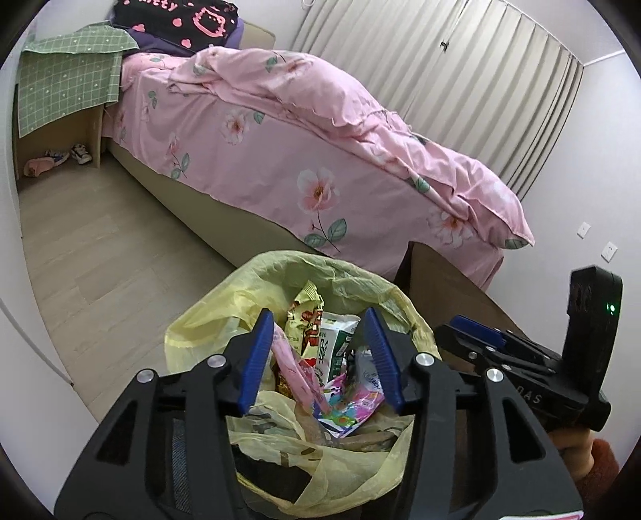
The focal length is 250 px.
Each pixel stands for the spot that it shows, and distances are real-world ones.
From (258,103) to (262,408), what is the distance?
2.152ft

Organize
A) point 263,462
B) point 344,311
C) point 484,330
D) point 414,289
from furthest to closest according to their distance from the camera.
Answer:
1. point 414,289
2. point 344,311
3. point 484,330
4. point 263,462

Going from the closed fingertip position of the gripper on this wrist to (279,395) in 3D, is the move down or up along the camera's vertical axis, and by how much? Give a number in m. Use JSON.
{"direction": "down", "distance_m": 0.066}

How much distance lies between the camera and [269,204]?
652 mm

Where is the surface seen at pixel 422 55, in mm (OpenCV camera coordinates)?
(947, -1810, 1524)

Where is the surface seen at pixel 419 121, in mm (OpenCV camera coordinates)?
(919, -1212, 1853)

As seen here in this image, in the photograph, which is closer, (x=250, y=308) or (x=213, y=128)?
(x=250, y=308)

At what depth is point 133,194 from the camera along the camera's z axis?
0.901m

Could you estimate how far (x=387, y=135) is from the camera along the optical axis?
0.515m

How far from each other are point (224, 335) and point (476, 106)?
2.440 meters

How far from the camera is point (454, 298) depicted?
34.5 centimetres

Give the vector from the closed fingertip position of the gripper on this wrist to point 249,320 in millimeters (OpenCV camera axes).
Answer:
(-59, 21, 71)

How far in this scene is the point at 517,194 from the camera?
1678mm

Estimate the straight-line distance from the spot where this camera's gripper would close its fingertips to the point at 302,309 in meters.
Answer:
0.137

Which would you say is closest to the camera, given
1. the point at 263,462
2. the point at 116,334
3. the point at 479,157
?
the point at 263,462

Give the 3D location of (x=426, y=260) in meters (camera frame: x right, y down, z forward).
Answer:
(0.185, 0.009, 0.393)

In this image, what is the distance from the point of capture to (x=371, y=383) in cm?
24.2

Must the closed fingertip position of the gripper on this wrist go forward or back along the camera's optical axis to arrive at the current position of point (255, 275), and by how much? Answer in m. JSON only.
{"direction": "forward", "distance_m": 0.100}

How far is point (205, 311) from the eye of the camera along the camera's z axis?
20.6 centimetres

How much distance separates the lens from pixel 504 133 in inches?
59.92

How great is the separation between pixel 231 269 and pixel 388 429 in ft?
2.604

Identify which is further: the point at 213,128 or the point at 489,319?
the point at 213,128

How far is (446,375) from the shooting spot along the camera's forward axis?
0.066m

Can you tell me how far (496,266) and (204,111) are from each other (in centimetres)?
93.8

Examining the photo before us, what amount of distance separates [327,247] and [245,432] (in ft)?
1.706

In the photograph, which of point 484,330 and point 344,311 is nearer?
point 484,330

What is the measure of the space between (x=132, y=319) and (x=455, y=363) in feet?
2.592
